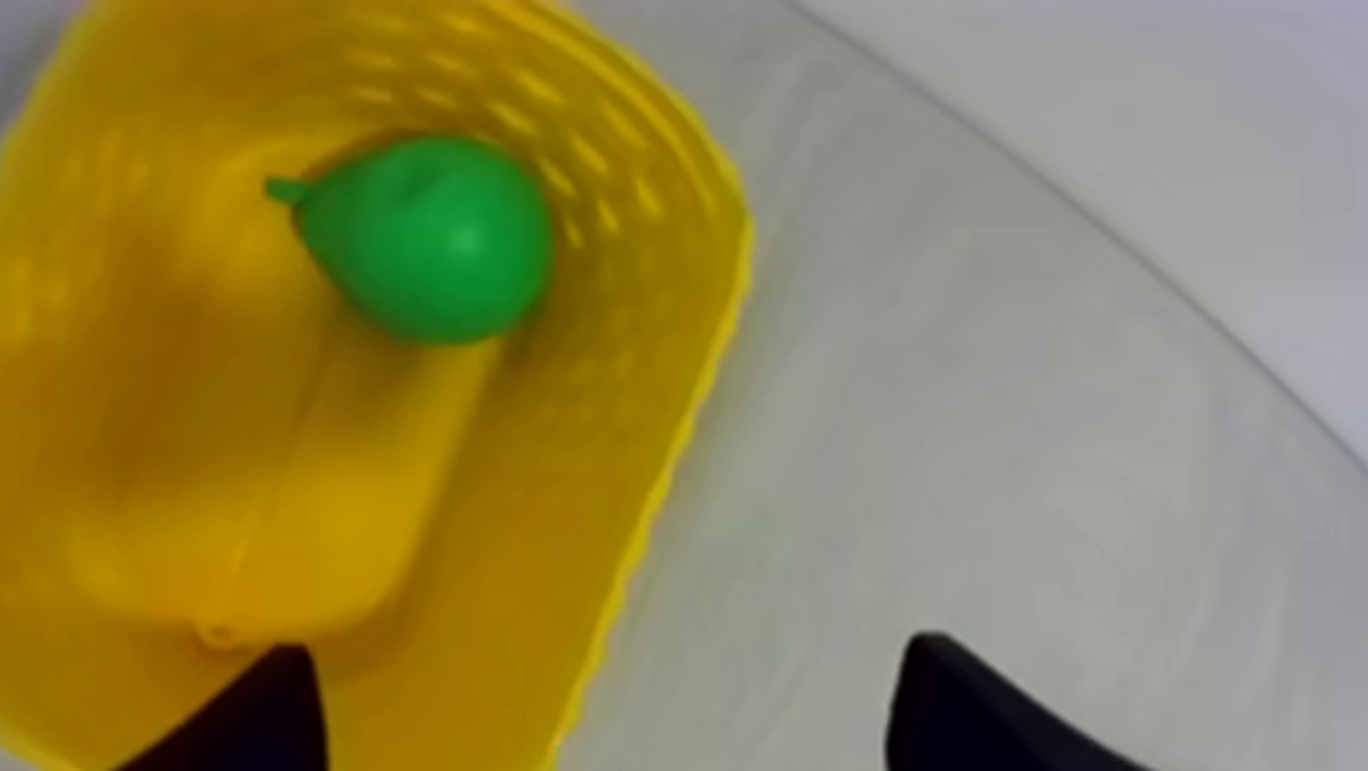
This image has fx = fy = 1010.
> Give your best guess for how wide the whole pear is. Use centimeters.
approximately 6.7 centimetres
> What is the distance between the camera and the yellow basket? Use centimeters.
approximately 25.0 centimetres
